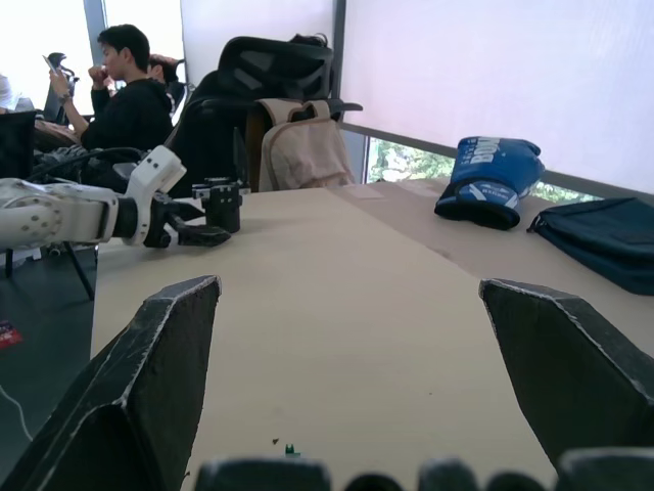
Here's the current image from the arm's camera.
### What is the distance between the camera and point column 515, row 304?
3.5 inches.

### What is the distance between the camera and point column 517, row 20?
39.0 inches.

### What is the distance between the camera and point column 22, row 184?
15.4 inches.

### What is the distance between the camera and point column 589, row 358?
2.6 inches.

### What is the distance between the camera and point column 192, row 350?
3.1 inches.

